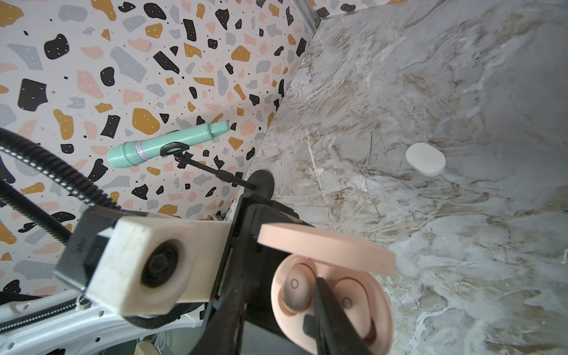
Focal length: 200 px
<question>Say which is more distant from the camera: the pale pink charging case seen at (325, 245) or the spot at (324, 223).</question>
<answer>spot at (324, 223)</answer>
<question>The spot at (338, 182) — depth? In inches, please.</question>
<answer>17.5</answer>
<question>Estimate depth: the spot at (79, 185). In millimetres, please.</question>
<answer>105</answer>
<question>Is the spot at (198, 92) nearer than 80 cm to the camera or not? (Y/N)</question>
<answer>Y</answer>
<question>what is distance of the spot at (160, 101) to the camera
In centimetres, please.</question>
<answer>51.8</answer>
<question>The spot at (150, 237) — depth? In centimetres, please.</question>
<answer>7.5</answer>
